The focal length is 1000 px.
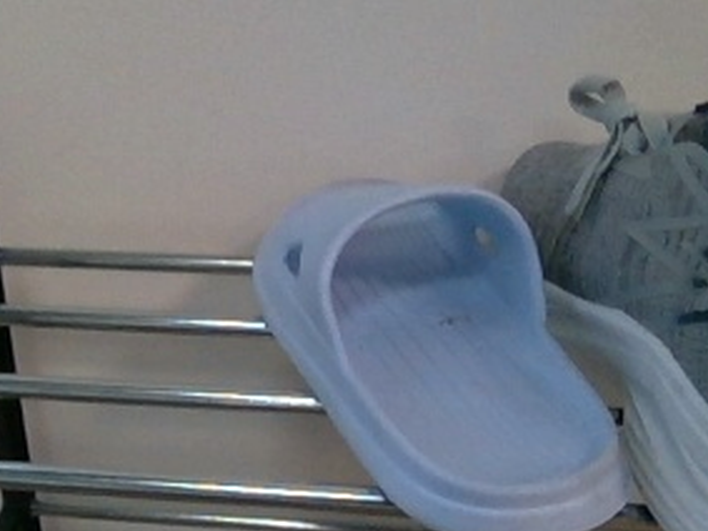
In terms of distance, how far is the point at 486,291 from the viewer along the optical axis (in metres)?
0.421

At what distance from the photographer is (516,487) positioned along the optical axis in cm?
29.7

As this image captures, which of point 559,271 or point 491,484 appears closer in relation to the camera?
point 491,484

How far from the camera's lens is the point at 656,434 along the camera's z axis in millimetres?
325

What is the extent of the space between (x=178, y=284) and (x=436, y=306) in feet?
0.584

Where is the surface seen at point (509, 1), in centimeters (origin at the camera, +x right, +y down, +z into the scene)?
(6.8, -11.7, 48.3)

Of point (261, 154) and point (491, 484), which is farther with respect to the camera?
point (261, 154)

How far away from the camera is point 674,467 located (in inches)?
12.26

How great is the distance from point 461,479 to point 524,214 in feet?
0.555

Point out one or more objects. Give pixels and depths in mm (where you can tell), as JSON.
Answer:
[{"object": "shoe rack", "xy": [173, 472]}, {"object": "pale blue slide sandal", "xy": [444, 376], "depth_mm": 368}]

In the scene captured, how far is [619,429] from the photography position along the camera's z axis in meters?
0.338

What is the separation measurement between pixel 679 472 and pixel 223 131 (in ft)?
0.938

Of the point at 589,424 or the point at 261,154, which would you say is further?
the point at 261,154

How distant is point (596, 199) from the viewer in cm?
39.5

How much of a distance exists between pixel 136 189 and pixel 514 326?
22.4 cm

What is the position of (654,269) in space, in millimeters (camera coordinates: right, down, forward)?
(97, 2, 344)

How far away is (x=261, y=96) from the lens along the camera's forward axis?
49.8cm

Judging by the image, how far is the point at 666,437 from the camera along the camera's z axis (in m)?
0.317
